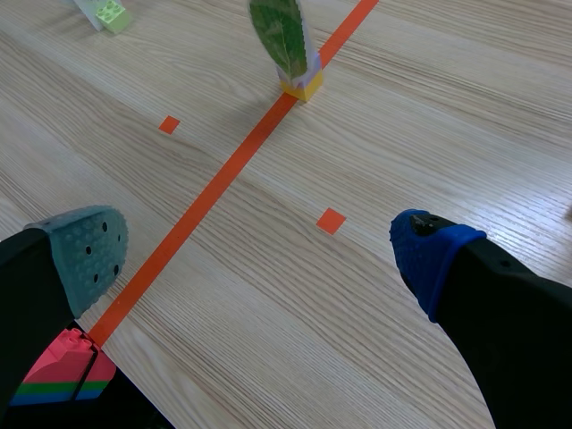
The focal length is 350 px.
please estimate depth for point column 203, row 237
(Unit: centimeters) Leave out the unit.
=> 32.9
Which is the far one, point column 517, row 415 or point column 289, row 399?
=> point column 289, row 399
Tell me the distance from the viewpoint to point column 324, row 247. (Unit: centimeters) Leave out the unit.
=> 30.3
If you measured straight from point column 308, row 330 to point column 517, row 415 with a ruler, what would you get (centimeters)? Leave out the unit.
=> 21.9
How far into the scene is point column 260, row 286, counting from the camera (centimeters)? Leave out the unit.
=> 30.1
